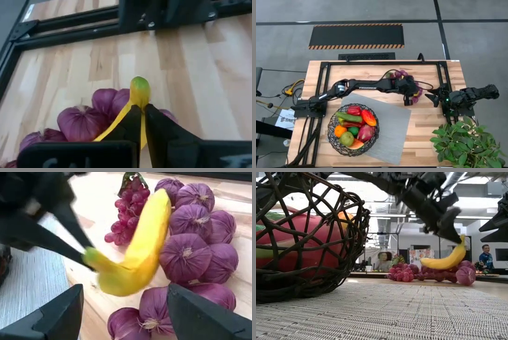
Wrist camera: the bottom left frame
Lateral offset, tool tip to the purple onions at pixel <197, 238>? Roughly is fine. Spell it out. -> right: eighty-one millimetres
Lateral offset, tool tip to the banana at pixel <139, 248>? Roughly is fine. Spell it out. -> right: twenty-two millimetres
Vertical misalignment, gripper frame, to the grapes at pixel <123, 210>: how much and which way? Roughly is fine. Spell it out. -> up: ten millimetres
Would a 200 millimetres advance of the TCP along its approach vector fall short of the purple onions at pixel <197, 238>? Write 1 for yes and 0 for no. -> 0
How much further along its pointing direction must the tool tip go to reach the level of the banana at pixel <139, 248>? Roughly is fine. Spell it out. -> one hundred one millimetres
